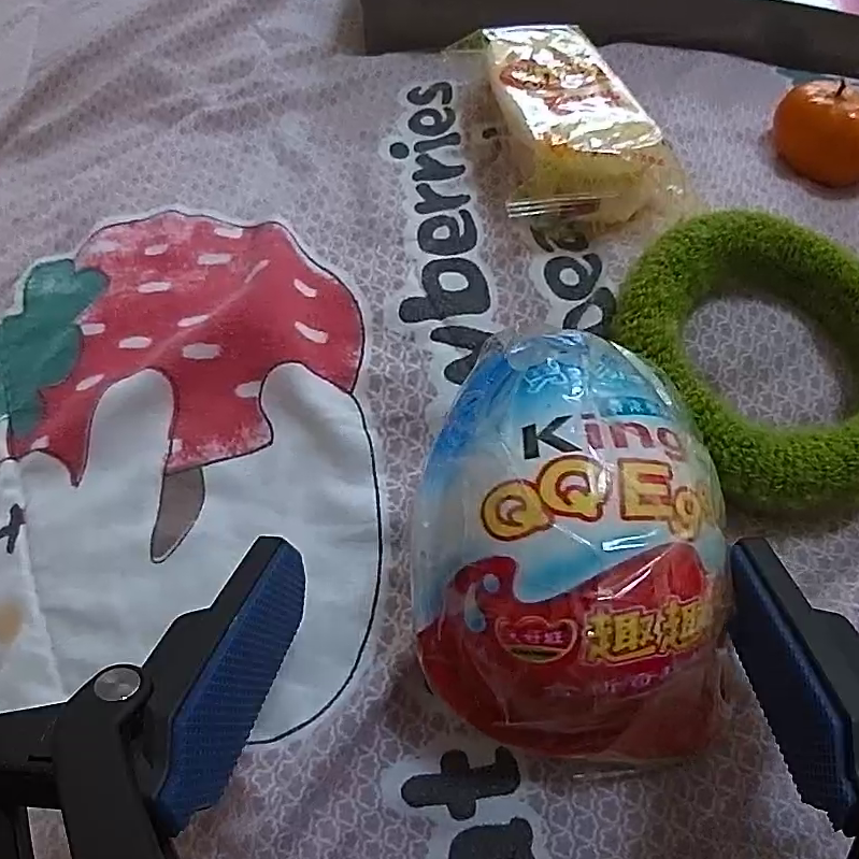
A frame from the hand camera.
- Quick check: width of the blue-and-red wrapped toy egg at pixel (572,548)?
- 5.0 centimeters
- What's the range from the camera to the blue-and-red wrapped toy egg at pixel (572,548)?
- 8.8 centimeters
